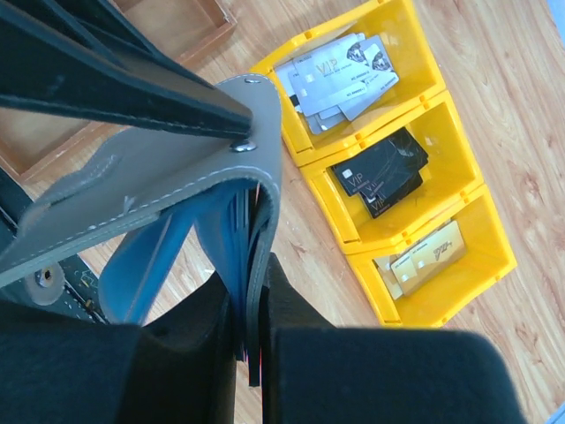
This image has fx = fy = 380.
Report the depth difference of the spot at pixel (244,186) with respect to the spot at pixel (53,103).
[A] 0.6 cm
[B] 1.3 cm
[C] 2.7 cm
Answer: C
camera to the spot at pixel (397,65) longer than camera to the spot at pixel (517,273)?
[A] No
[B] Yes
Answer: A
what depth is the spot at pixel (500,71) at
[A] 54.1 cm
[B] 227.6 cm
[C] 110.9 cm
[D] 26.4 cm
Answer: A
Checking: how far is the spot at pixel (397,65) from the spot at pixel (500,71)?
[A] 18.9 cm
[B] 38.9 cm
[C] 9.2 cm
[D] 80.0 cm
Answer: A
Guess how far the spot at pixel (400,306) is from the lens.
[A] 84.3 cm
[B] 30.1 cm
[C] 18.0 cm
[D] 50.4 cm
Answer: D
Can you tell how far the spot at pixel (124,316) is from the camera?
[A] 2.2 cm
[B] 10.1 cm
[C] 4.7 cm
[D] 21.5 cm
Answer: B
